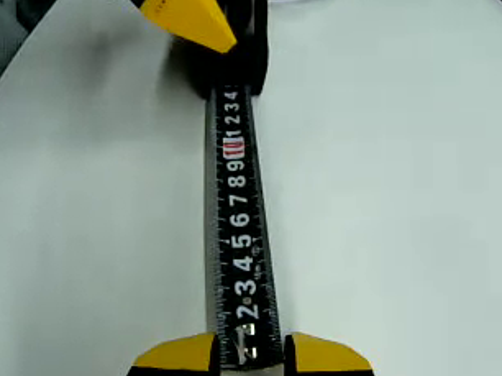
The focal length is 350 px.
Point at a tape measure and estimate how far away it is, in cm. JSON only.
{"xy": [243, 302], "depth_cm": 11.6}
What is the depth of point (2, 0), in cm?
90.5
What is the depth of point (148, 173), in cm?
17.7
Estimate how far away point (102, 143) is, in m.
0.189
